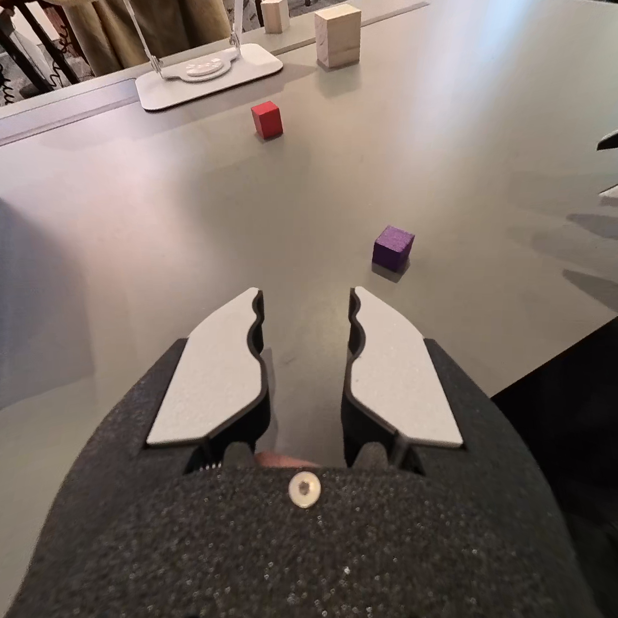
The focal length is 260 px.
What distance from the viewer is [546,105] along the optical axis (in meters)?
0.274

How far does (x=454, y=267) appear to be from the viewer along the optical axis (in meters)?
0.183

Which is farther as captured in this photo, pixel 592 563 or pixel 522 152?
pixel 522 152

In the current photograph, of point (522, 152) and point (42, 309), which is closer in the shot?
point (42, 309)

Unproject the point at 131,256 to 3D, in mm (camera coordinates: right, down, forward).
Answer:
(-155, -46, 226)

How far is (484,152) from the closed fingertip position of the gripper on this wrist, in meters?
0.241

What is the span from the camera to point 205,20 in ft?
3.784

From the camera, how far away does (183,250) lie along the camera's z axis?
223 mm

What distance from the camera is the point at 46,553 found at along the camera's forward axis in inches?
1.74

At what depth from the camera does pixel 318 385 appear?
152 mm

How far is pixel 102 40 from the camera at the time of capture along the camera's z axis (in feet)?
3.377

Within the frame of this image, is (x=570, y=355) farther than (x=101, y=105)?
No

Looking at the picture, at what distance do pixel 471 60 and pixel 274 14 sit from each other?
38.8cm

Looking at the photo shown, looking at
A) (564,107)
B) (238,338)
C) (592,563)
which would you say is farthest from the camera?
(564,107)

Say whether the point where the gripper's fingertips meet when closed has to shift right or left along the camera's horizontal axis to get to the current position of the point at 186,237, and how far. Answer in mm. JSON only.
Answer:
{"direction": "left", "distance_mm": 108}

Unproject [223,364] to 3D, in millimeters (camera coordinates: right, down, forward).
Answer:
(-27, 17, 81)

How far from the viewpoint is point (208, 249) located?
0.721ft

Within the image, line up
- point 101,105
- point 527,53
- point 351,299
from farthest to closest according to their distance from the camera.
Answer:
point 101,105 → point 527,53 → point 351,299

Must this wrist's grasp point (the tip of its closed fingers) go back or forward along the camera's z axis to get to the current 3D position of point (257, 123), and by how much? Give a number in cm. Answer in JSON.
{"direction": "forward", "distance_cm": 15.9}

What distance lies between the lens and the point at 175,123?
0.353 meters

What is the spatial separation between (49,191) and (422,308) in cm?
41.5

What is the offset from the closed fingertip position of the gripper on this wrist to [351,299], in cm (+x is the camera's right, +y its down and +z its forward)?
(2.1, 0.5, -2.4)

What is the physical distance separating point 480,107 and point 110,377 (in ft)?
1.420

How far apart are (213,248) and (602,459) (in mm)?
356

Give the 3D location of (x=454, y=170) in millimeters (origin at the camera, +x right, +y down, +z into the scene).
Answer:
(133, -126, 237)

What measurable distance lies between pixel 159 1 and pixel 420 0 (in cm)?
125.0

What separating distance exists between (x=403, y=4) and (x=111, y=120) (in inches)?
23.13
